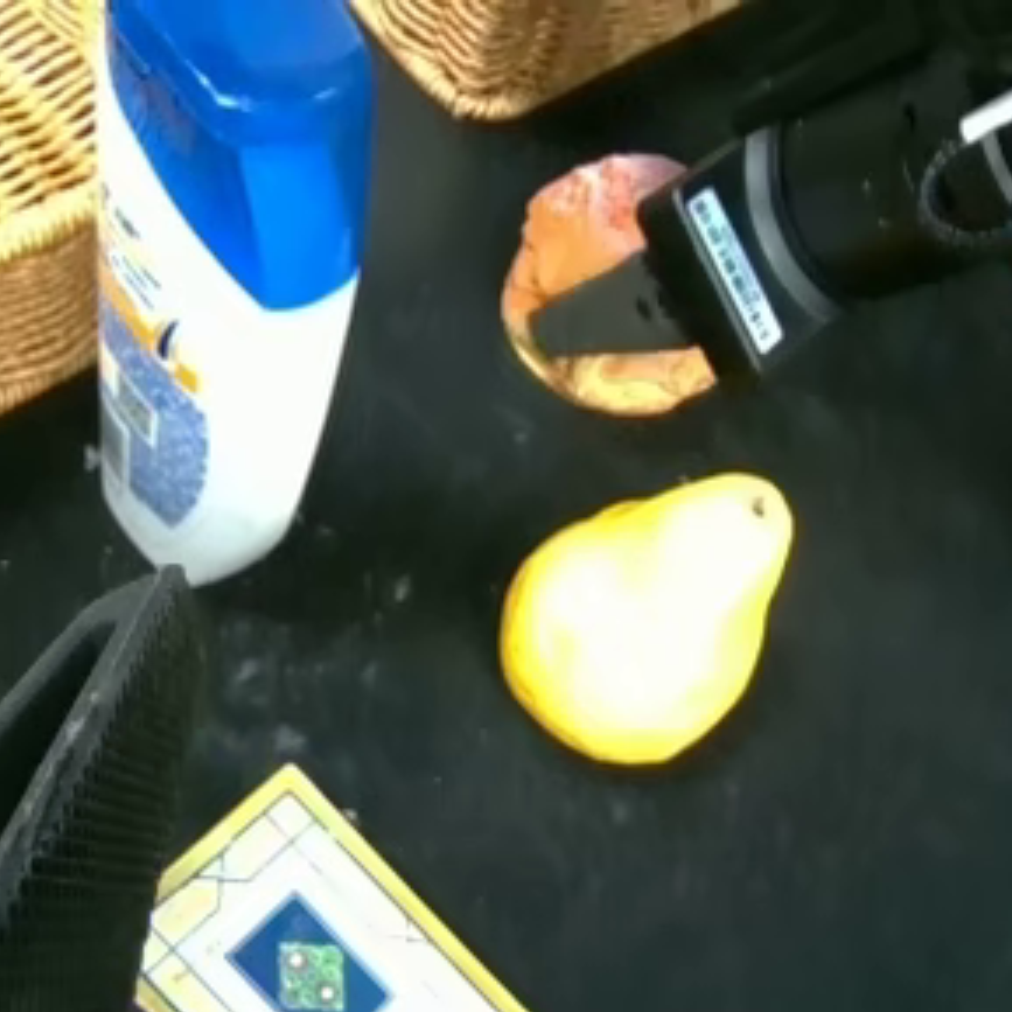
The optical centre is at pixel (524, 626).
1. Please state where the pear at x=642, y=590 is relative to the camera as three numbers (x, y, z) in m, using axes x right, y down, z forward.
(0.029, -0.009, 0.280)
2. With the camera at the origin and axes x right, y down, z forward, what are the coordinates of the blue-capped bottle in m?
(-0.040, -0.076, 0.159)
